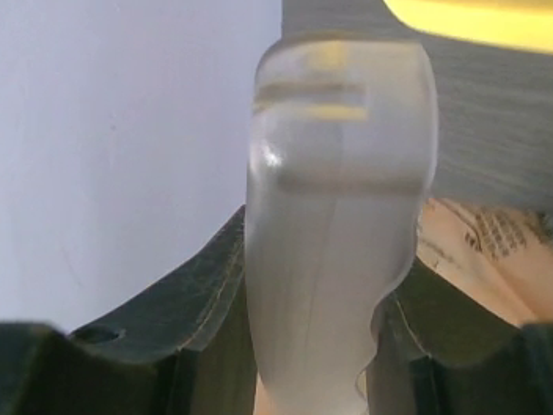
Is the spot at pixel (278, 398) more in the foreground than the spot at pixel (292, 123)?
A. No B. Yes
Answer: A
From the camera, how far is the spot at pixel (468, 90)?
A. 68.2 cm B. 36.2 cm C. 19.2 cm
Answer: B
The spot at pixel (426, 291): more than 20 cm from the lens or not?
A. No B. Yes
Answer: A
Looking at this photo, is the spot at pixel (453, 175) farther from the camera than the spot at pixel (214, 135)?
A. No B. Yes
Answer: A
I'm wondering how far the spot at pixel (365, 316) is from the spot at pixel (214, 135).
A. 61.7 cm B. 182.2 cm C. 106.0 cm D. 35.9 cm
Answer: A
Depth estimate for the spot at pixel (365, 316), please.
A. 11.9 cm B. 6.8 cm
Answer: A
